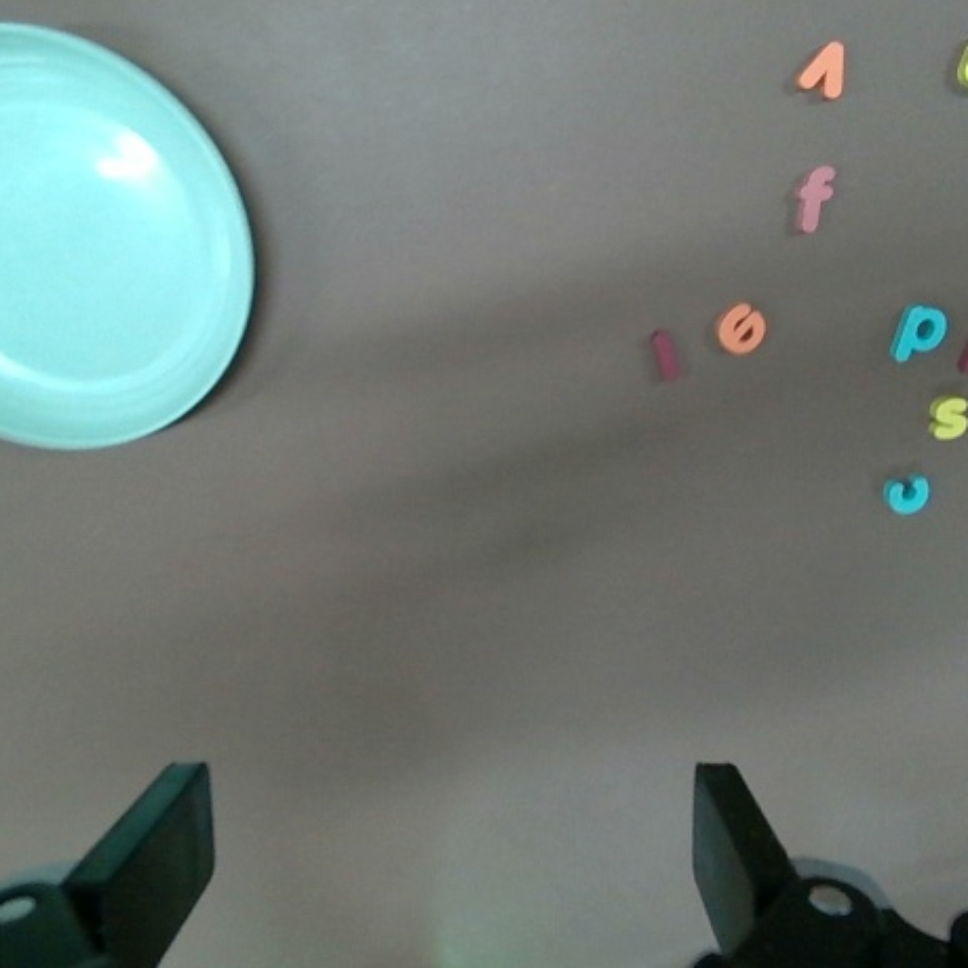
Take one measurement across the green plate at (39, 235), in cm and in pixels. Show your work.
True span ≈ 19.8 cm
Edges: (39, 28), (39, 443)
Apparent span = 443 − 28 = 415 px
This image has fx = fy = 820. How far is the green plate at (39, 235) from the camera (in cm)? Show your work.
Distance from the camera = focal length × true span / apparent span = 820 × 19.8 / 415 = 39.1 cm
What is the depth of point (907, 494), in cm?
49.2
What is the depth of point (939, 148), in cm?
42.7
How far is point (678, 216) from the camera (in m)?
0.430
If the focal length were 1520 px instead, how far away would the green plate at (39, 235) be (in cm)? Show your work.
Distance from the camera = focal length × true span / apparent span = 1520 × 19.8 / 415 = 72.5 cm
